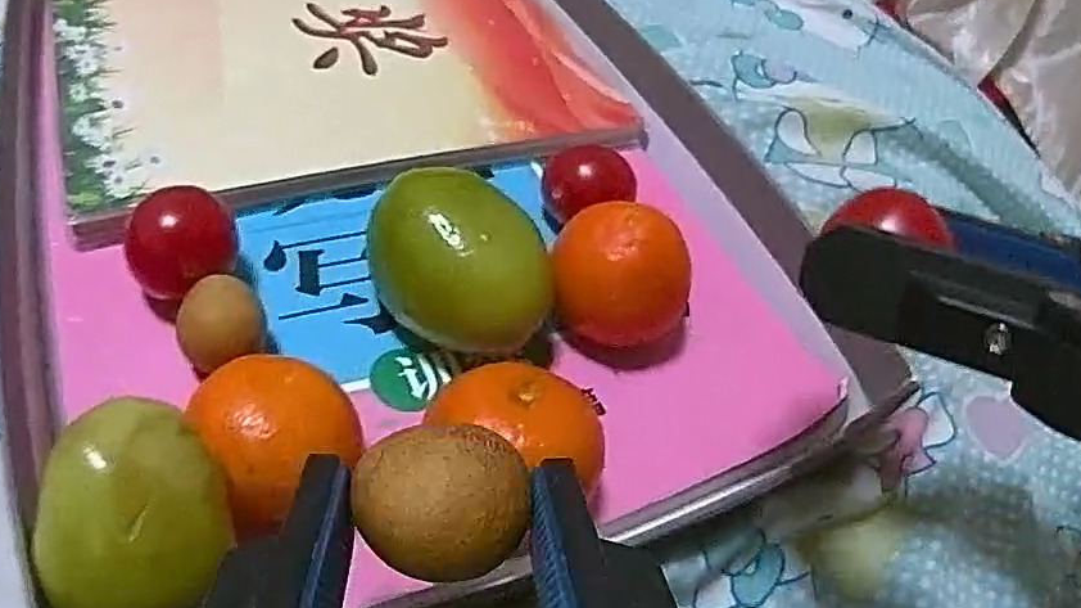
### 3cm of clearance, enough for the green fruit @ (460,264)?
No

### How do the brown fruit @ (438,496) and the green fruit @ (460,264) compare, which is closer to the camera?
The brown fruit.

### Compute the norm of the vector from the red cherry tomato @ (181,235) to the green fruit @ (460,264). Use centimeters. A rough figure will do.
Somewhere around 7cm.

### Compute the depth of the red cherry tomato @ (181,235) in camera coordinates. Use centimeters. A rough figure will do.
It's roughly 19cm from the lens.

